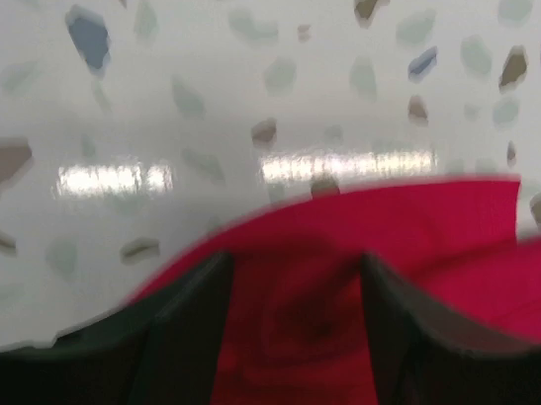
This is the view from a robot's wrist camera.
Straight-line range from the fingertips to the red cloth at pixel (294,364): 0.04 metres.
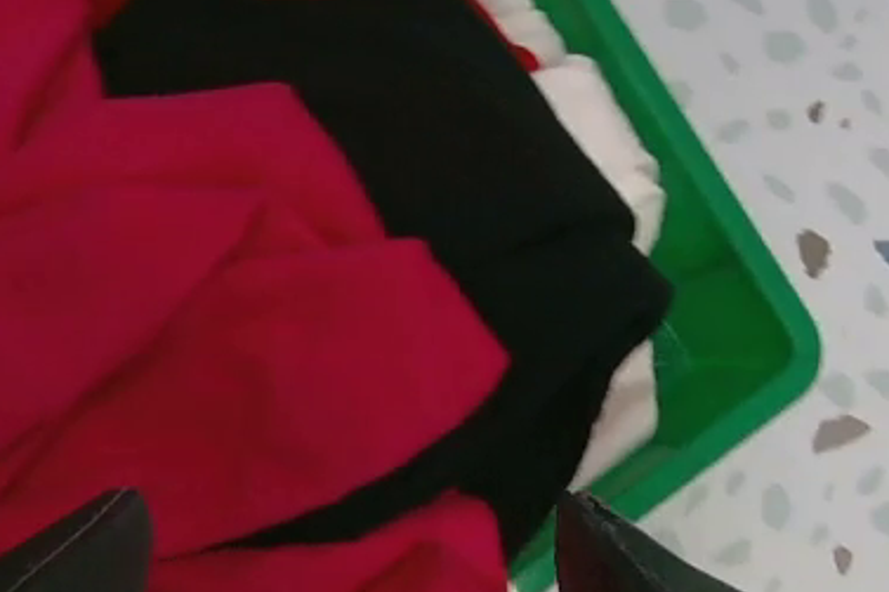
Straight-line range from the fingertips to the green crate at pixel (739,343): 0.21 metres.
